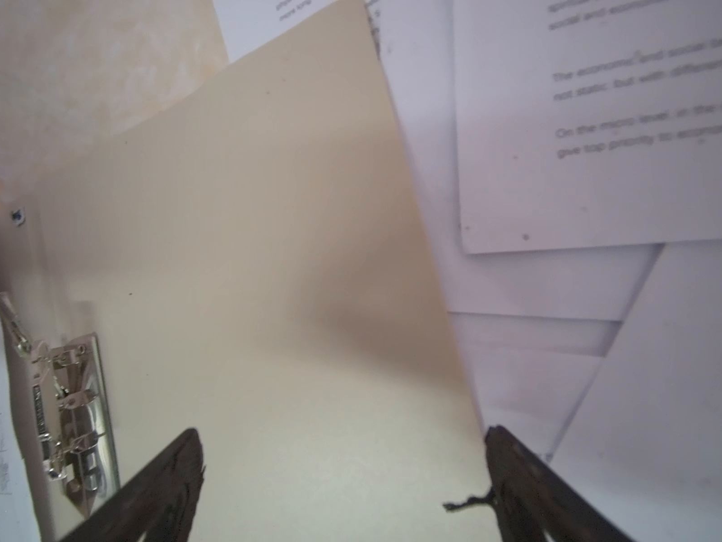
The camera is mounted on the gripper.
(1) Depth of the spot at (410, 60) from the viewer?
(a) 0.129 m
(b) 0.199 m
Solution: (a)
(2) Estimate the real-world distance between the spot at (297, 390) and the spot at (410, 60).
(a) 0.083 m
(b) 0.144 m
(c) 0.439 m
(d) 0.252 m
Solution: (b)
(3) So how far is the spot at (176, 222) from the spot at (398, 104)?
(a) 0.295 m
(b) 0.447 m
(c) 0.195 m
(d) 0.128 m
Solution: (d)
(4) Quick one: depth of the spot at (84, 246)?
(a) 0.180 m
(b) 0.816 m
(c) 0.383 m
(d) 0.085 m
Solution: (a)
